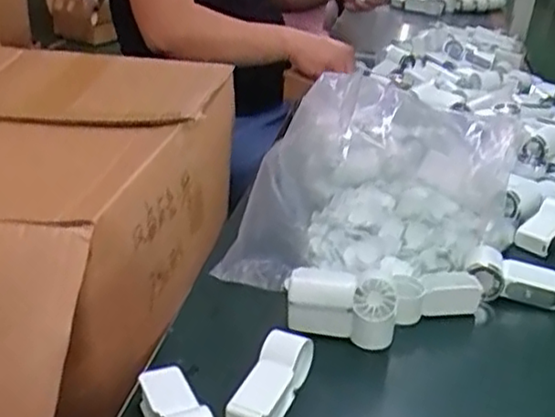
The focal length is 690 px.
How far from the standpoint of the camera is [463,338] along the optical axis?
63.6cm

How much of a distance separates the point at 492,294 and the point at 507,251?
83 mm

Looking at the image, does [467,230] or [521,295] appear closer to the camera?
[521,295]

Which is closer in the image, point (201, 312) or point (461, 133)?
point (201, 312)

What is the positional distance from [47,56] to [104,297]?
0.387 metres

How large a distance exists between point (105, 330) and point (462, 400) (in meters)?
0.297

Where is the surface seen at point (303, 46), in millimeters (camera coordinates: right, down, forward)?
(37, -232, 988)

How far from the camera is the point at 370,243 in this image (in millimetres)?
690

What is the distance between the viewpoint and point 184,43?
1.068 metres

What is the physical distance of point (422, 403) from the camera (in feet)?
1.853

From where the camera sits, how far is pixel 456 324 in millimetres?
635

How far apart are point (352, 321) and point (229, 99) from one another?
32.5cm

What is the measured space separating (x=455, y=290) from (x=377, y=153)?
9.18 inches

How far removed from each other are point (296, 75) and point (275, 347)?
604mm

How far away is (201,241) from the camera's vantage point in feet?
2.192

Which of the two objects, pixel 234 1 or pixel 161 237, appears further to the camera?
pixel 234 1

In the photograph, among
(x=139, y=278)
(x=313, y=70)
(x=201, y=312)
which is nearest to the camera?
(x=139, y=278)

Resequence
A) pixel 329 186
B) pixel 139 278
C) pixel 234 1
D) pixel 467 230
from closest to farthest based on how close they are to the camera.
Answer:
pixel 139 278 < pixel 467 230 < pixel 329 186 < pixel 234 1

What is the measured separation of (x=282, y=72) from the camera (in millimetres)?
1038

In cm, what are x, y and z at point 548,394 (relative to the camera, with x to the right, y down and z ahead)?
(23.0, 15.8, 58.1)

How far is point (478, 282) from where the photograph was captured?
2.111 ft

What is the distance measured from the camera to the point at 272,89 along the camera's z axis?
40.85 inches

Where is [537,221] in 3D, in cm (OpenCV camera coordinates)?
(28.6, 1.5, 75.5)
